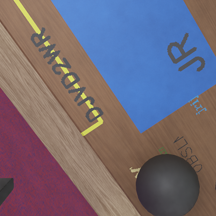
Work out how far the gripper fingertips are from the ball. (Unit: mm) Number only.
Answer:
89
